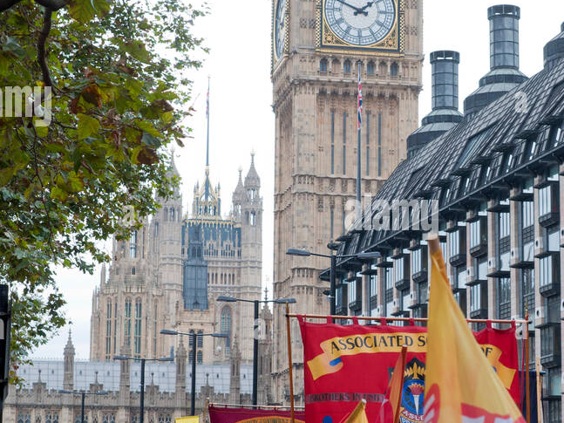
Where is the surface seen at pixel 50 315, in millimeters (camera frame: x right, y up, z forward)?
(-5273, -2375, 31525)

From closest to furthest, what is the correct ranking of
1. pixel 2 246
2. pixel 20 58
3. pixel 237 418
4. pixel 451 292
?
pixel 451 292, pixel 20 58, pixel 237 418, pixel 2 246

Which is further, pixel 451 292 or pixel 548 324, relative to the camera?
pixel 548 324

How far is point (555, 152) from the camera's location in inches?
2371

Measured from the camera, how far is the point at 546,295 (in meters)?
63.1

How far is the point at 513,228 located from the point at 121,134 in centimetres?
5968

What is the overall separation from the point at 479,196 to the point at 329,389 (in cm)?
6036

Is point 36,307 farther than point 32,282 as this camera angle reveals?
Yes

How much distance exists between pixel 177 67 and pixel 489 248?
43508 mm

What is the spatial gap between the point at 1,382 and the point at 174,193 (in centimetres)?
934

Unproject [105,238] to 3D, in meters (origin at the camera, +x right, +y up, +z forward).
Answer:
(-3.55, -0.55, 27.95)

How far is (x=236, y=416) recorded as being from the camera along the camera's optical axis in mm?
18197

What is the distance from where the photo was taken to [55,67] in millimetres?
14386

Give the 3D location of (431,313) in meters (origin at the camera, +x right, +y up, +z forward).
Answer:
(0.52, -0.35, 4.67)

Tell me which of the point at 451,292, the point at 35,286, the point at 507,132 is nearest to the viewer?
the point at 451,292

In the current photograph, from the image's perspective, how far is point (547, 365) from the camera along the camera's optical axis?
6337 centimetres

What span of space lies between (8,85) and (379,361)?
4.53m

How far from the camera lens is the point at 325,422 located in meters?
11.8

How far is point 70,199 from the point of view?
66.7 feet

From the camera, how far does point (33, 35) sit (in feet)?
40.7

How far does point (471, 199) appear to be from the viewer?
72672mm

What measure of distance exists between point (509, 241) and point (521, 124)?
7193 mm

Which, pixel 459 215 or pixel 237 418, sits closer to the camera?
pixel 237 418
